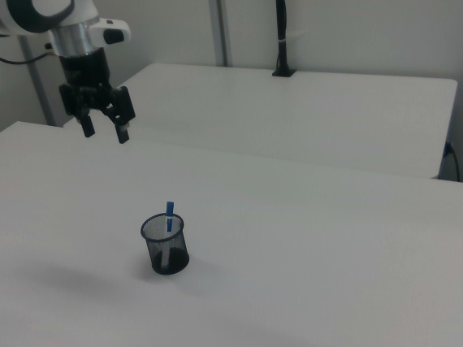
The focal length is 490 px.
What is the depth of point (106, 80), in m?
0.845
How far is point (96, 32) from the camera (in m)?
0.791
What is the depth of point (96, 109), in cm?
87.6
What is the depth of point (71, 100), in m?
0.907
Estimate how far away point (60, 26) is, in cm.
77.5
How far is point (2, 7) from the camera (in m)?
0.673
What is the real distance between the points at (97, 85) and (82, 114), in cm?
8.9
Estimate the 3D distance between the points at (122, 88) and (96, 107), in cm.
6.9
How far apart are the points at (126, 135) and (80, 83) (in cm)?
12.2
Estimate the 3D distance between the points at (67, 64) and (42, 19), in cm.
12.5
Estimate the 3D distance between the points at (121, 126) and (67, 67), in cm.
13.2
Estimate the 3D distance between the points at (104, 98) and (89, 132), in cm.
10.9
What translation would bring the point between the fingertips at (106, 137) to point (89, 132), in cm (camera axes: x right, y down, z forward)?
-3.6, -1.2, 1.5
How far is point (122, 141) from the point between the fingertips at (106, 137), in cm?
4.7
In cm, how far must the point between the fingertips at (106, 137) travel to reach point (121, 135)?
4.9
